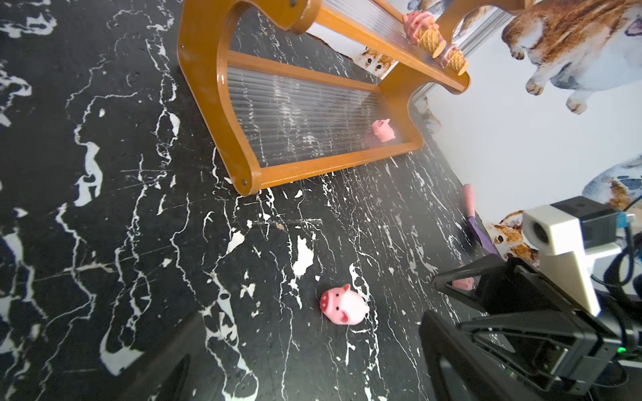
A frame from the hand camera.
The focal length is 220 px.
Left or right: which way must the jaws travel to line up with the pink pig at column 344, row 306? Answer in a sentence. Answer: The pink pig at column 344, row 306 lies to the gripper's right.
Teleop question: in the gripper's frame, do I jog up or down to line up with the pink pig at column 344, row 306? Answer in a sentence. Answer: In gripper coordinates, pointing straight at the pink pig at column 344, row 306 requires the gripper to move down.
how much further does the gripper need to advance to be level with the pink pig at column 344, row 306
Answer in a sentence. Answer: In the gripper's forward direction, the gap from the tips to the pink pig at column 344, row 306 measures 84mm.
